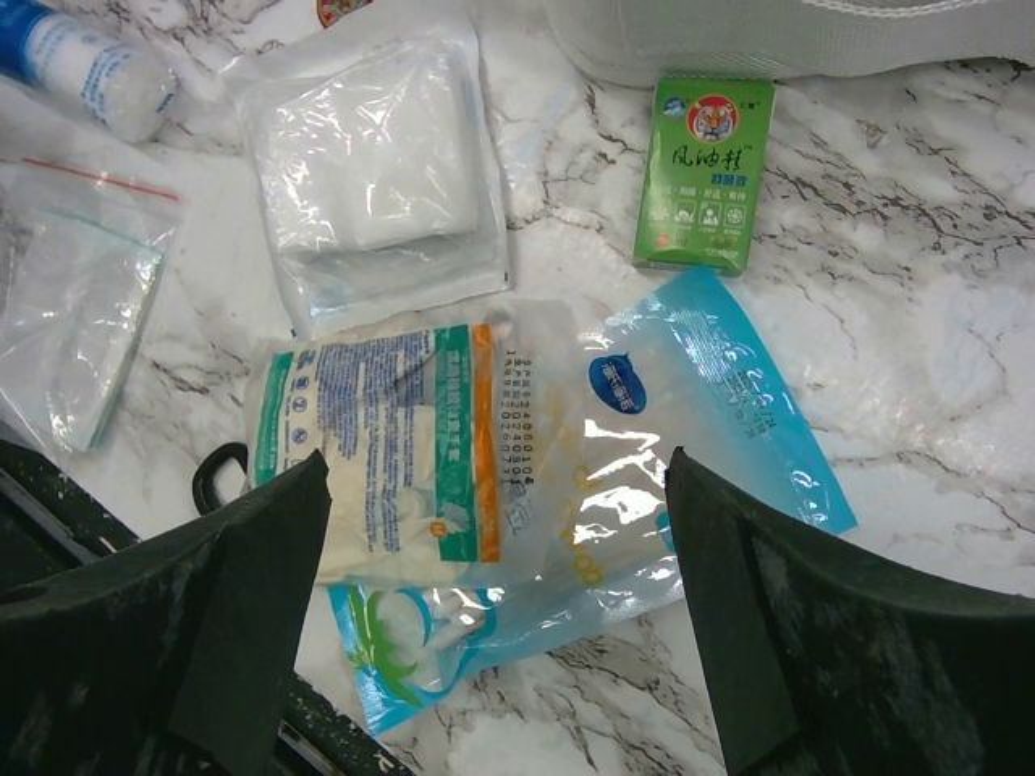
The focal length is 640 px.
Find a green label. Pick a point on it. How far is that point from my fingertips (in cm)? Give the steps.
Where the fingertips would meet: pixel (495, 475), depth ≈ 14.9 cm
Green label: pixel (705, 160), depth ≈ 19.4 cm
Forward = object depth − fingertip depth = 19.4 − 14.9 = 4.5 cm
Right of the fingertips ≈ 6.2 cm
Down from the fingertips ≈ -9.0 cm
Total distance = √(forward² + right² + down²) = √(4.5² + 6.2² + (-9.0)²) = 11.8 cm
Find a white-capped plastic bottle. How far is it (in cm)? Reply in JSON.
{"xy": [91, 71], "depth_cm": 23.3}
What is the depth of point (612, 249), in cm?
21.8
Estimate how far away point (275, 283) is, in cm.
25.0
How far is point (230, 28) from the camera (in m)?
0.252
